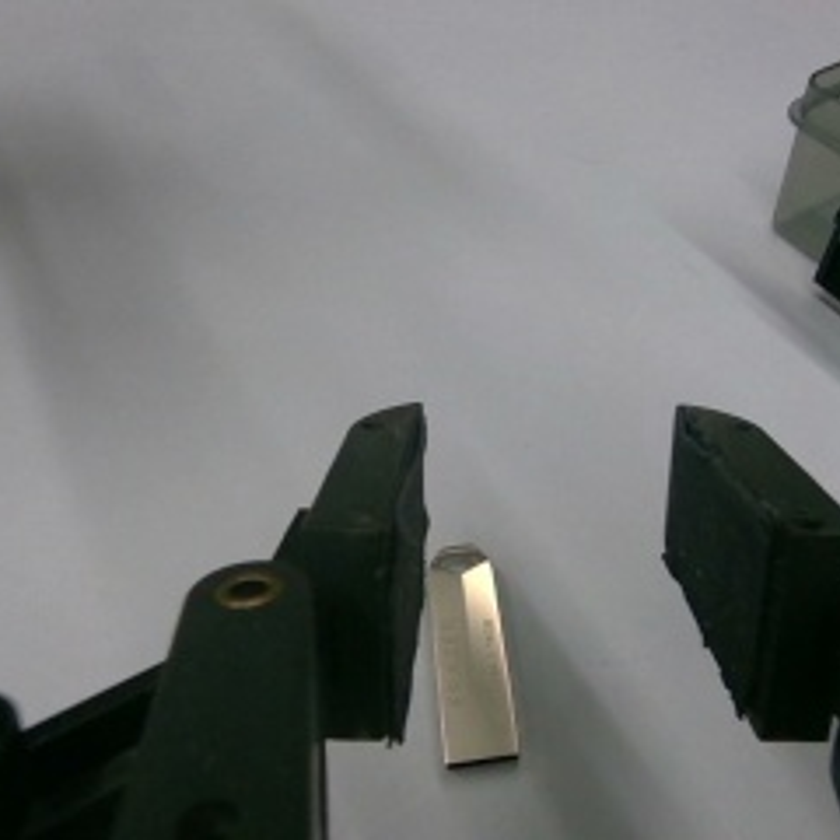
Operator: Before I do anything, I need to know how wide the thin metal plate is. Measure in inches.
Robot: Something like 0.5 inches.
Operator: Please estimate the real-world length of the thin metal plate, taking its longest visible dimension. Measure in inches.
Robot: I make the thin metal plate about 1.5 inches.
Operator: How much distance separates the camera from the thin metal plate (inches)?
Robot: 5.2 inches from the camera.
